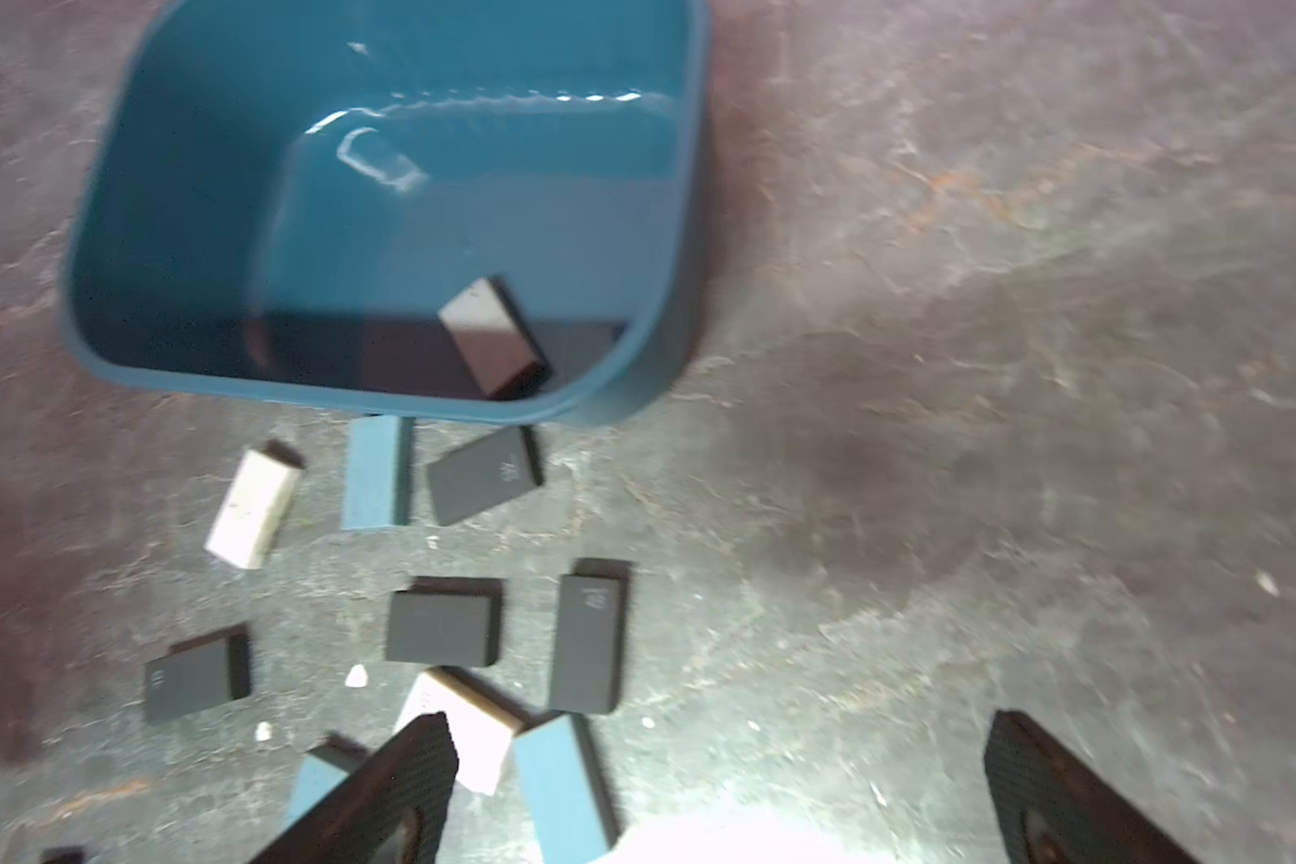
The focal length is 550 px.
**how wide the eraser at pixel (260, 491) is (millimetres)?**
27

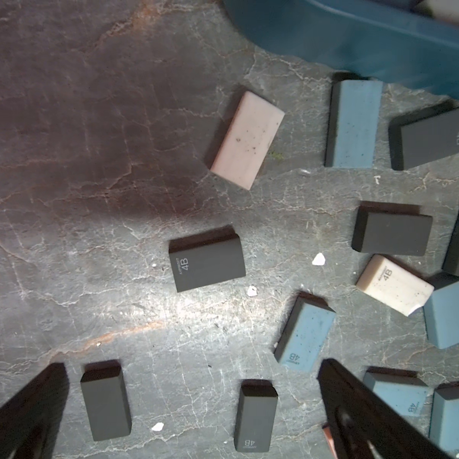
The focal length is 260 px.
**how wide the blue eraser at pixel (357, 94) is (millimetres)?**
27

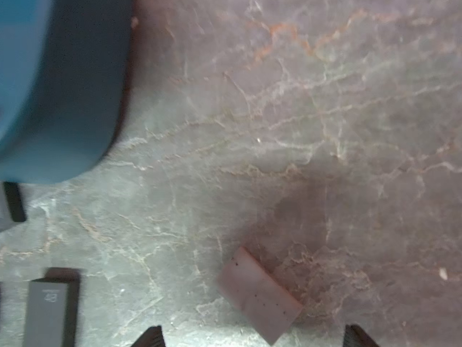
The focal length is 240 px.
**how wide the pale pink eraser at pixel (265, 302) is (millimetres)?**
25

